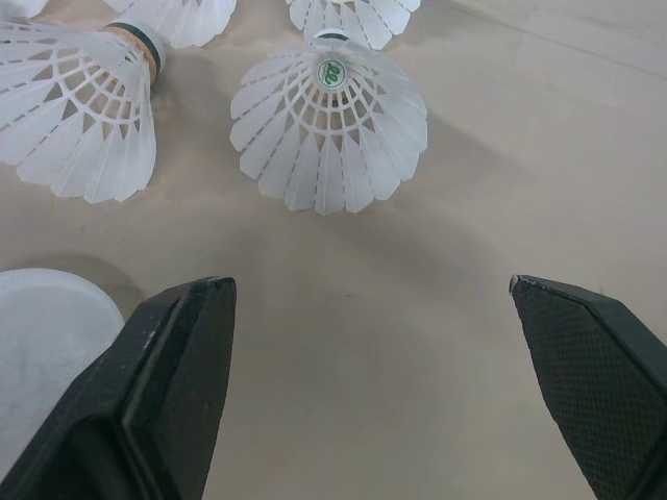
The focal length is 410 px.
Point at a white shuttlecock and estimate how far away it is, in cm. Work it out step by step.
Position in the image: (329, 129)
Edges: (240, 167), (414, 88)
Apparent span = √((414 - 240)² + (167 - 88)²) = 191 px
True span ≈ 7.9 cm
Depth = focal length · true span / apparent span = 410 · 7.9 / 191 = 17.0 cm
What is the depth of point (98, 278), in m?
0.134
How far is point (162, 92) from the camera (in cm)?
17.4
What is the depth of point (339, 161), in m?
0.163
